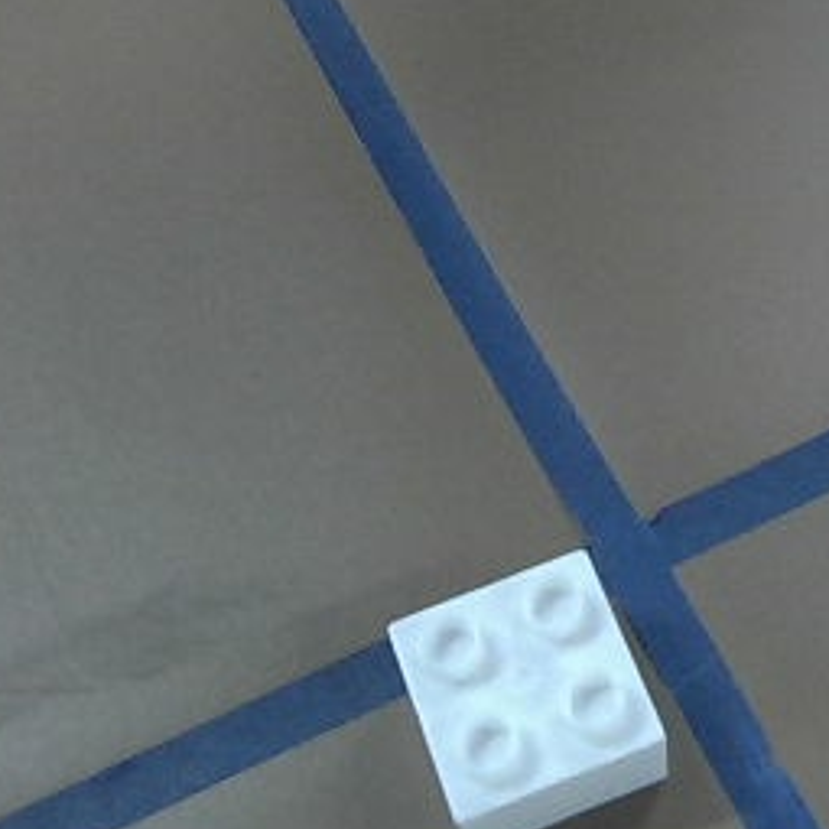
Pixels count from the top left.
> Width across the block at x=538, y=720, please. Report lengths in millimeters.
31 mm
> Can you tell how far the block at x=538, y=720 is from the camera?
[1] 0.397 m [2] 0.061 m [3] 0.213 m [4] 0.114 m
[3]
